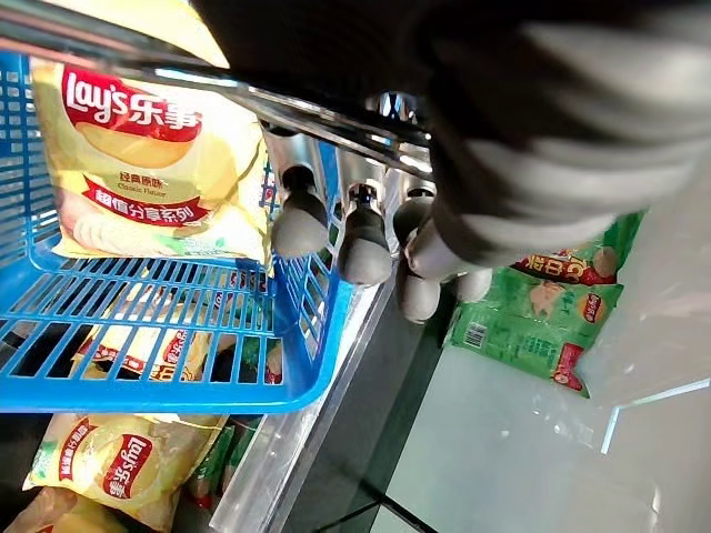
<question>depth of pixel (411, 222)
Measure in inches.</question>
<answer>4.9 in</answer>
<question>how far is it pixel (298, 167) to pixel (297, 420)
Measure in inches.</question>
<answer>9.9 in</answer>
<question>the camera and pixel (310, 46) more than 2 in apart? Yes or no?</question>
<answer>yes</answer>
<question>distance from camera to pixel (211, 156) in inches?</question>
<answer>9.7 in</answer>
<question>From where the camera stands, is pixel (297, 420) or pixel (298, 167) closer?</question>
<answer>pixel (298, 167)</answer>
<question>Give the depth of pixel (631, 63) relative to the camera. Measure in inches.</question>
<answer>1.6 in</answer>
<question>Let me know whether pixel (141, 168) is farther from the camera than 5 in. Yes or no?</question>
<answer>yes</answer>
